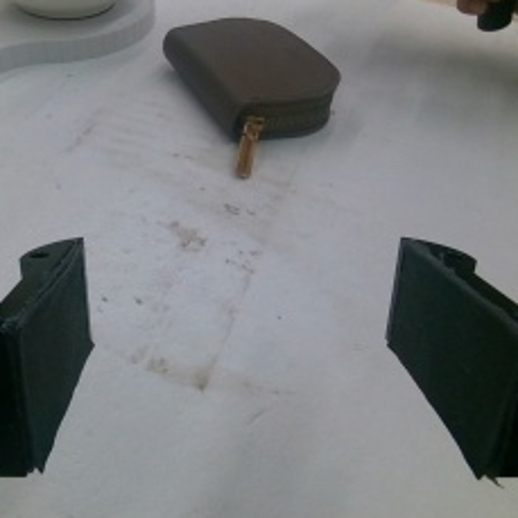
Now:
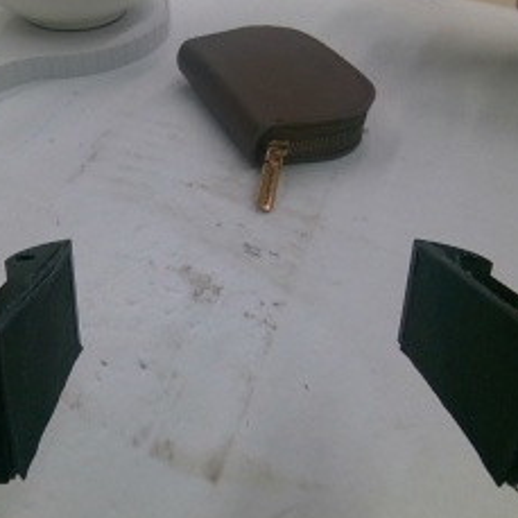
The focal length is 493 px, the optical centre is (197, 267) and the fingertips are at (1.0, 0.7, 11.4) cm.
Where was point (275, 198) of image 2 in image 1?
[252, 167]
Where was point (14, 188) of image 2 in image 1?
[17, 157]
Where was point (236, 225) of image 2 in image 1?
[217, 188]
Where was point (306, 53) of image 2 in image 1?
[279, 41]
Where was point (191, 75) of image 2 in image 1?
[175, 61]
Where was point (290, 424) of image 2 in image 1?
[265, 346]
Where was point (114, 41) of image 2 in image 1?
[104, 30]
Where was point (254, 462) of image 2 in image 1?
[235, 375]
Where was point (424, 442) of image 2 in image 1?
[377, 360]
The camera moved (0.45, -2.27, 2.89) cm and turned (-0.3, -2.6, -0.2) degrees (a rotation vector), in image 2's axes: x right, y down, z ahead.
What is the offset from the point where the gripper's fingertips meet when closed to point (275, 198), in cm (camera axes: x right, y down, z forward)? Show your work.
In image 1: (252, 167)
Lens distortion: small
Corrected for the turn = (252, 167) rotated by (0.3, 2.6, 0.2) degrees = (275, 164)
Parallax in y = 164 - 198 = -34 px
Pixels from centre = 164 - 267 = -103 px
Depth = (focal length * move down - pixels from centre * move ahead) / parallax = (493 * (-2.27) - (-103) * 2.89) / (-34) = (-1119.11 - (-297.67)) / (-34) = -821.44 / (-34) = 24.2 cm
Right of the camera = (x - centre x) * depth / focal length = (275 - 197) * 24.2 / 493 = 3.8 cm
Down from the camera = (y - centre y) * depth / focal length = (198 - 267) * 24.2 / 493 = -3.4 cm
From the fingertips = (right, down, depth) - fingertips = (3.8, -3.4, 24.2) - (1.0, 0.7, 11.4) = (2.8, -4.1, 12.8) cm
Is that point where the fingertips would close? no
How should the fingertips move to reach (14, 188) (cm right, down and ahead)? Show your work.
In image 1: (17, 157)
Lens distortion: small
Corrected for the turn = (17, 157) rotated by (0.3, 2.6, 0.2) degrees = (42, 155)
Parallax in y = 155 - 188 = -33 px
Pixels from centre = 155 - 267 = -112 px
Depth = (focal length * move down - pixels from centre * move ahead) / parallax = (493 * (-2.27) - (-112) * 2.89) / (-33) = (-1119.11 - (-323.68)) / (-33) = -795.43 / (-33) = 24.1 cm
Right of the camera = (x - centre x) * depth / focal length = (14 - 197) * 24.1 / 493 = -8.9 cm
Down from the camera = (y - centre y) * depth / focal length = (188 - 267) * 24.1 / 493 = -3.9 cm
From the fingertips = (right, down, depth) - fingertips = (-8.9, -3.9, 24.1) - (1.0, 0.7, 11.4) = (-9.9, -4.6, 12.7) cm
Is that point where the fingertips would close? no
